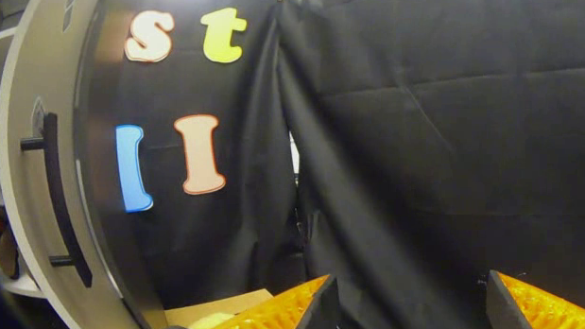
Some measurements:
What's nearer the camera in this picture, the spot at (175, 241) or the spot at (454, 219)? The spot at (454, 219), by the look of it.
Which has the lower depth value, the spot at (566, 248) or the spot at (429, 184)? The spot at (566, 248) is closest.
How far away from the viewer does the spot at (197, 227) sit? Somewhere near 40.0 inches.
